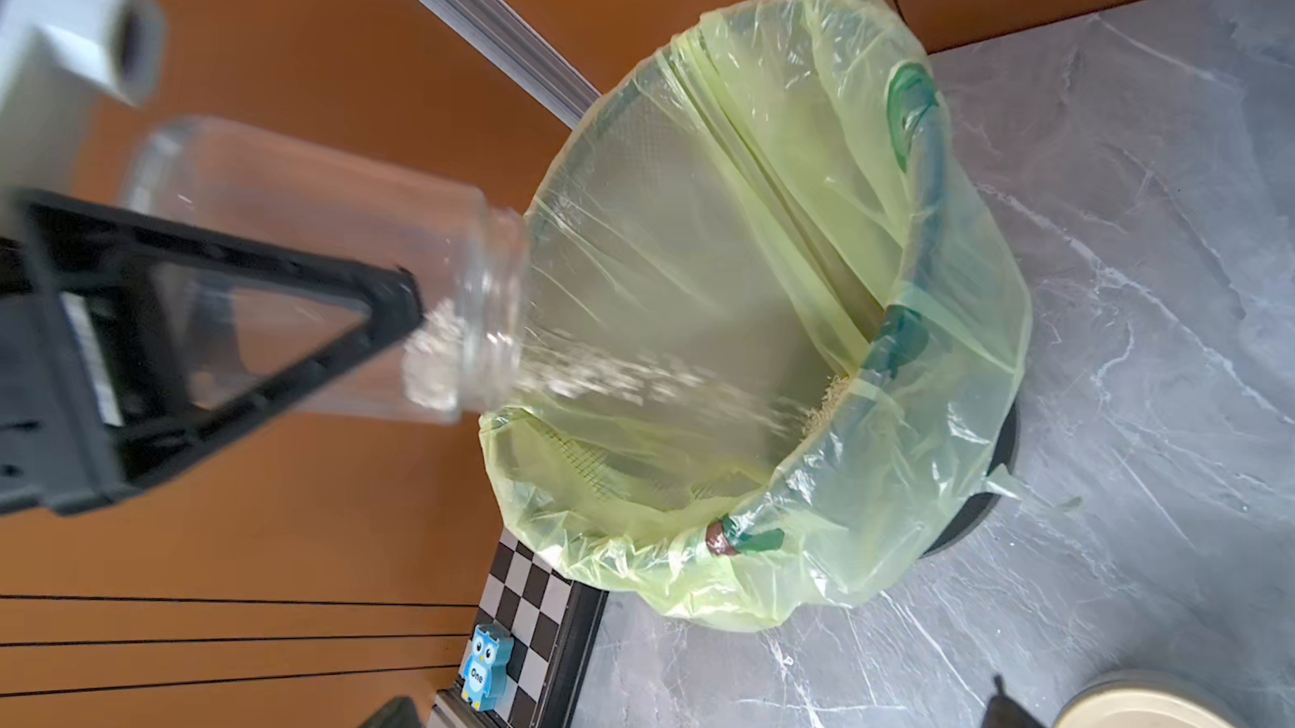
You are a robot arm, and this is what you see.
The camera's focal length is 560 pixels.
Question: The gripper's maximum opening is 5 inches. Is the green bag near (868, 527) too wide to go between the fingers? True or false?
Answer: True.

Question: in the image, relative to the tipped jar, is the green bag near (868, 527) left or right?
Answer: Right.

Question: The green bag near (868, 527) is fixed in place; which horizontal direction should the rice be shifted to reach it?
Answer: Right.

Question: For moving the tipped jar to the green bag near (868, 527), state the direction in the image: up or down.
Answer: Down.

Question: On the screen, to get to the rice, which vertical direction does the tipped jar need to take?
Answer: Down.

